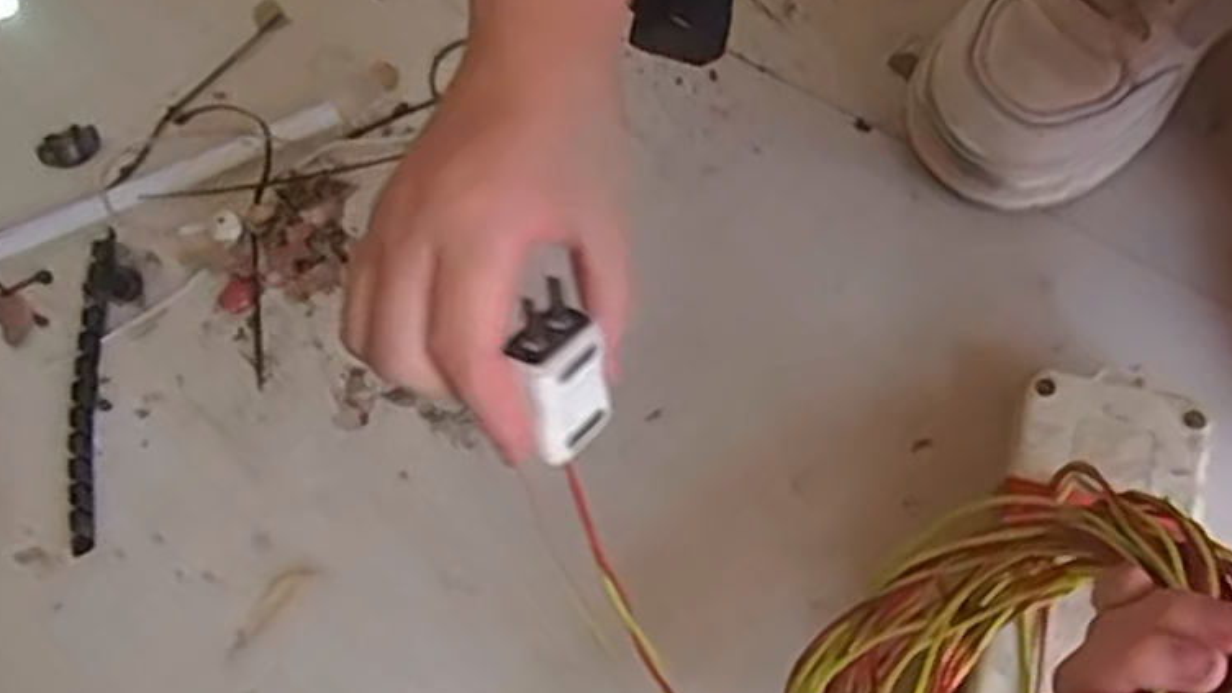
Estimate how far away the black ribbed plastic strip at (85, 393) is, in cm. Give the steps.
Endpoints: (114, 231), (74, 557)
True size ≈ 15.1 cm
Apparent size = √((114 − 74)² + (557 − 231)²) = 328 px
Focal length ≈ 1130 px
Distance from the camera = focal length × true size ÷ apparent size = 1130 × 15.1 ÷ 328 = 52.0 cm
